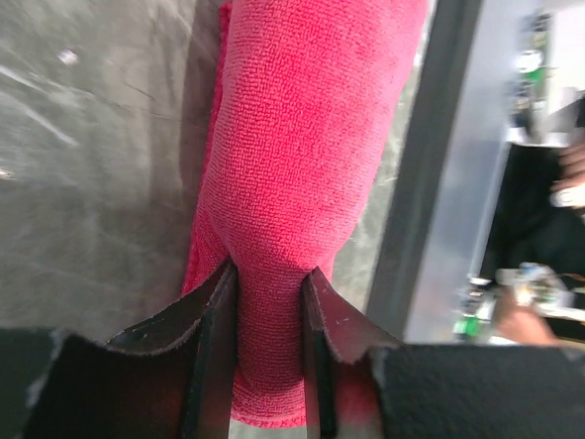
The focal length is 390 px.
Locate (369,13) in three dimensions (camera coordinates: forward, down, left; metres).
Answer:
(0.106, -0.056, -0.021)

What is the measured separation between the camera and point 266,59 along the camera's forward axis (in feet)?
0.354

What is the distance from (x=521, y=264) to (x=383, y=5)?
1069 mm

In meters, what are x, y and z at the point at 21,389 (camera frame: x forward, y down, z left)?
(0.031, 0.014, 0.022)

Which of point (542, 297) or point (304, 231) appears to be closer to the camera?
point (304, 231)

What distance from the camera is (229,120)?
0.378 feet

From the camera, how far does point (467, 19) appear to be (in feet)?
1.193

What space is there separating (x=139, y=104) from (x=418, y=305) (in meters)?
0.399

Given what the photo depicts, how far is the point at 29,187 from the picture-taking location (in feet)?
0.325

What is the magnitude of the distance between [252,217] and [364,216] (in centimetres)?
17.1

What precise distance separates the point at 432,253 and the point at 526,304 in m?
0.650

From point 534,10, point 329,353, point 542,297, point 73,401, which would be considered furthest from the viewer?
point 542,297

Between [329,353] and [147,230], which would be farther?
[147,230]

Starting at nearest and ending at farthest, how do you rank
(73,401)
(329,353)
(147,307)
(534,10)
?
(73,401)
(329,353)
(147,307)
(534,10)

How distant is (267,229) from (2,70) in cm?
7.7

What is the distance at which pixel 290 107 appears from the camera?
11.0 cm

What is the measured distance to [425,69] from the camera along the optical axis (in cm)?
31.0

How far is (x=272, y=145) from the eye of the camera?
0.369 ft

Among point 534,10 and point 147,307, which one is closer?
point 147,307

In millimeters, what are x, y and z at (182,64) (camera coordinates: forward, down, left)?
(129, -52, 37)

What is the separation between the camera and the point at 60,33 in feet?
0.319

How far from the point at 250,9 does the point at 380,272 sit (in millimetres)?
255

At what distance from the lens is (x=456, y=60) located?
14.25 inches
